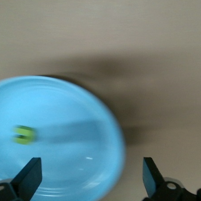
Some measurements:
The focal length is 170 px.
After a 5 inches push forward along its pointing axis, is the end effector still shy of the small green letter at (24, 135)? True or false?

False

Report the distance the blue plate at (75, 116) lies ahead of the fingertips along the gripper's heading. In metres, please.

Roughly 0.058 metres

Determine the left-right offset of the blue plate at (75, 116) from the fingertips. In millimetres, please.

25 millimetres to the left

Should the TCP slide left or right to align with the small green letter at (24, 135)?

Left

